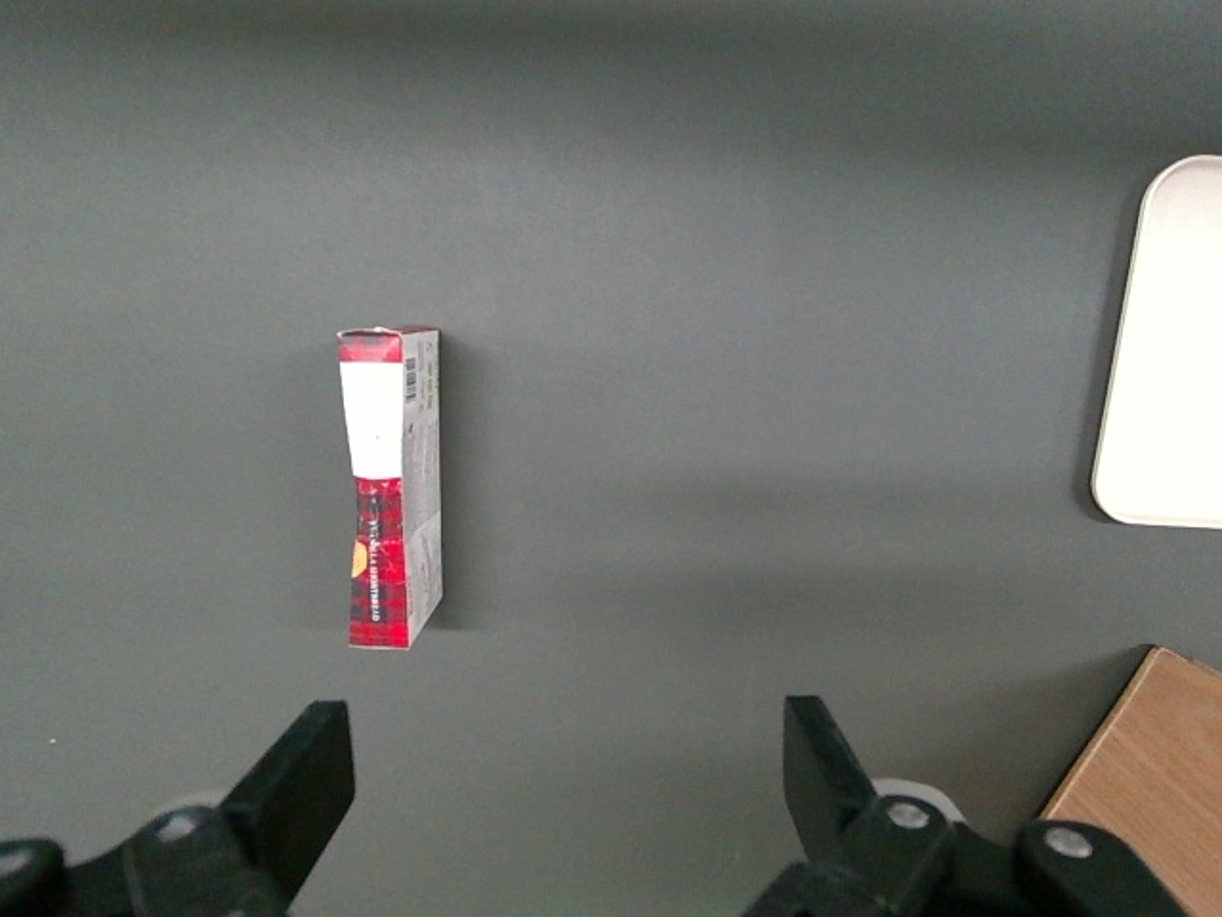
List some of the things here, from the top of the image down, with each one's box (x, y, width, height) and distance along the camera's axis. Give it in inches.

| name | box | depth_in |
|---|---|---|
| white plastic tray | [1092, 157, 130, 370] | 21.1 |
| red and white box | [338, 327, 105, 323] | 16.9 |
| brown wooden board | [1043, 648, 179, 269] | 20.7 |

